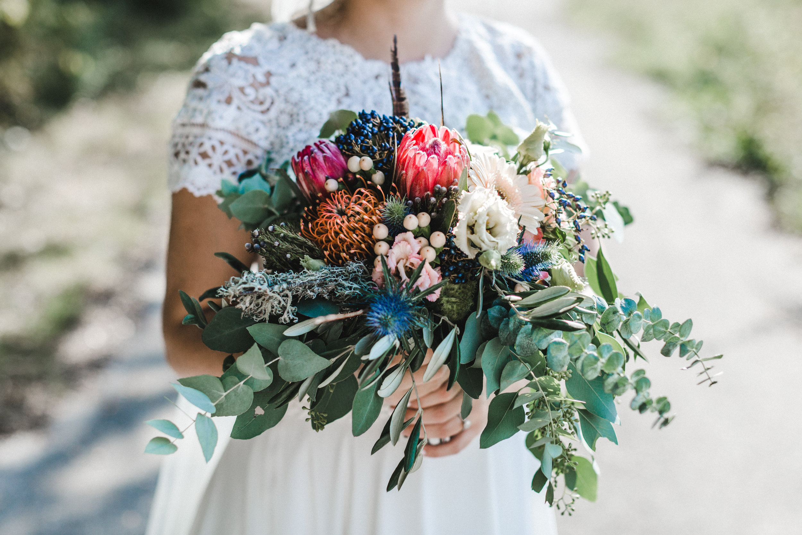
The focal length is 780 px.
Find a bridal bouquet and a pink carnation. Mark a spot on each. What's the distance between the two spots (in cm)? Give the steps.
Bridal bouquet: pixel (430, 290), depth ≈ 67.0 cm
Pink carnation: pixel (408, 263), depth ≈ 69.9 cm
Gap in the image plane ≈ 3.0 cm
Depth gap = 69.9 - 67.0 = 2.9 cm
Distance = √(gap in the image plane² + depth gap²) = √(3.0² + 2.9²) = 4.2 cm
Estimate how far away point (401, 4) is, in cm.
102.8
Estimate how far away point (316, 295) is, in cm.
71.5
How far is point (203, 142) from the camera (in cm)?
92.7
